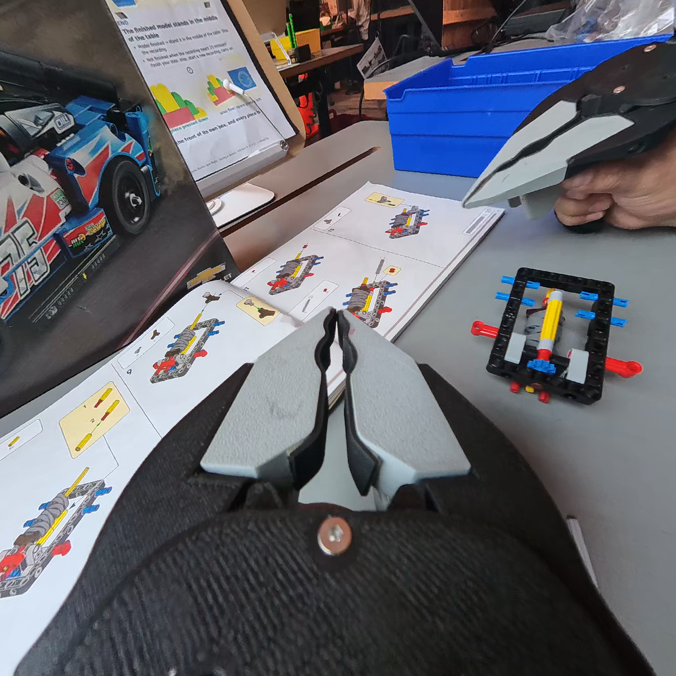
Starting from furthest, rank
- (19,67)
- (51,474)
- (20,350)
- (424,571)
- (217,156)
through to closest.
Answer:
(217,156)
(20,350)
(51,474)
(19,67)
(424,571)

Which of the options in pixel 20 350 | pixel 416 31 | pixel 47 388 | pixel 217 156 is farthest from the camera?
pixel 416 31

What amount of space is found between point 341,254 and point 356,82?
5100mm

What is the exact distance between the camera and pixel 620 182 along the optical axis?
21.9cm

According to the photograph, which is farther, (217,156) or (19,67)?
(217,156)

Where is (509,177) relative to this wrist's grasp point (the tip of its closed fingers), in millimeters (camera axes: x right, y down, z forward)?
(128, -104, 58)

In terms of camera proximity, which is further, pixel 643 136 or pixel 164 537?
pixel 643 136

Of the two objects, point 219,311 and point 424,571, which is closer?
point 424,571

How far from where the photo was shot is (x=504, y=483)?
0.202ft

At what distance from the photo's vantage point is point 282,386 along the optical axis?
0.283 feet

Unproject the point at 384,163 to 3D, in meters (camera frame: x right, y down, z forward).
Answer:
(0.079, -0.299, 0.486)

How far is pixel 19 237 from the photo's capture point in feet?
0.639

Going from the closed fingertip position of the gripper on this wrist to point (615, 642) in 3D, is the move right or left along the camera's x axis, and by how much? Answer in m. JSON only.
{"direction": "right", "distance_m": 0.041}

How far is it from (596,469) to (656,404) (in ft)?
0.203

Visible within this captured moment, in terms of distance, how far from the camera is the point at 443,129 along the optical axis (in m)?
0.375

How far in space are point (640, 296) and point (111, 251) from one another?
422 mm

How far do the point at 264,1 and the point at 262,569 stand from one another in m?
2.194

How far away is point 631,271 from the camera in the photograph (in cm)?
23.8

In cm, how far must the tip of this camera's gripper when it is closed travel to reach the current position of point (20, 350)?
26.1

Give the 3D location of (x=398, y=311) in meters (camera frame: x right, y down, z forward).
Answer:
(0.052, -0.023, 0.243)

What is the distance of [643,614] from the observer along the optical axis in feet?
0.379

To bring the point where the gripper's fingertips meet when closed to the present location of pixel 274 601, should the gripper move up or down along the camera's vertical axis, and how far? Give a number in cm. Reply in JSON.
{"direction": "down", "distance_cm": 5.4}

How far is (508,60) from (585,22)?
0.428ft

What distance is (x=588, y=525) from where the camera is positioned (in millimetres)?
136

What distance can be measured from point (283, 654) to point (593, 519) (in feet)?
0.561

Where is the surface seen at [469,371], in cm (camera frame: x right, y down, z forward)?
(9.3, 2.4, 20.0)

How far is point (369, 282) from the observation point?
271 mm
